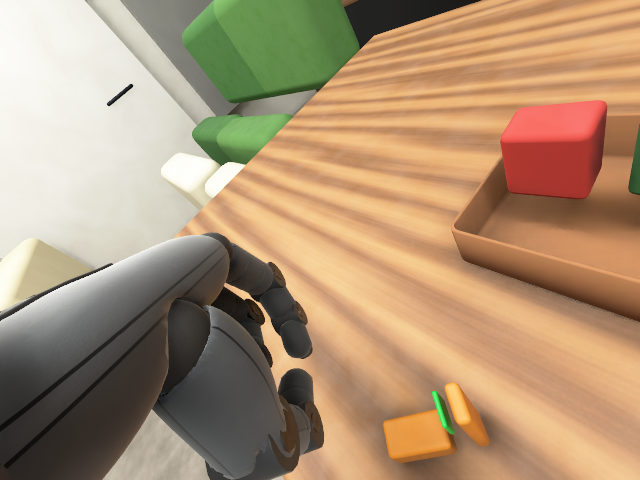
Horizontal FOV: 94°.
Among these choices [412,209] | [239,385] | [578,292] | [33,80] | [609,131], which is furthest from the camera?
[33,80]

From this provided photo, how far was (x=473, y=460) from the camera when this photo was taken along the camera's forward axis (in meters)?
0.182

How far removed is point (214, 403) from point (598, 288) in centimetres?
22.0

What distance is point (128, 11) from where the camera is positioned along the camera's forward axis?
2225mm

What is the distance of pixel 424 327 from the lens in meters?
0.248

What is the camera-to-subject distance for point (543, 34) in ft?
1.368

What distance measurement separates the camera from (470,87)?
0.428 metres

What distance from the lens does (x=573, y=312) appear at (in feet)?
0.663

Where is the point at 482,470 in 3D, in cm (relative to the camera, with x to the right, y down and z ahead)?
(9.6, 13.6, 17.7)

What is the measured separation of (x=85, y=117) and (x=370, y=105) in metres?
2.498

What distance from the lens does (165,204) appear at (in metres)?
2.650

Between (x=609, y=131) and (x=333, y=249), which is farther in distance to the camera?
(x=333, y=249)

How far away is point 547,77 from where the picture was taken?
0.359 meters

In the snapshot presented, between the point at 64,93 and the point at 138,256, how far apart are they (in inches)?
110.81

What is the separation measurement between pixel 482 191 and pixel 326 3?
3.428ft

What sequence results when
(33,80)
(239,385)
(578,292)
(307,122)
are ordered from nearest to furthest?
(239,385), (578,292), (307,122), (33,80)

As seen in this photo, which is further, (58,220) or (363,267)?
(58,220)

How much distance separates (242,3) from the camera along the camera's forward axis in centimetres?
106.3

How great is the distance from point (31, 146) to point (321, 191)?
8.533 ft

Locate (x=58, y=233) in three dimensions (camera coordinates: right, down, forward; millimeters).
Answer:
(-1977, -49, 2269)

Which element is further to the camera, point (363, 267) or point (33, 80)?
point (33, 80)

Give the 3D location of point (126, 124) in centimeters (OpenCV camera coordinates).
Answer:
(-150.2, -89.6, 232.9)

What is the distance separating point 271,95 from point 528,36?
1.234 meters
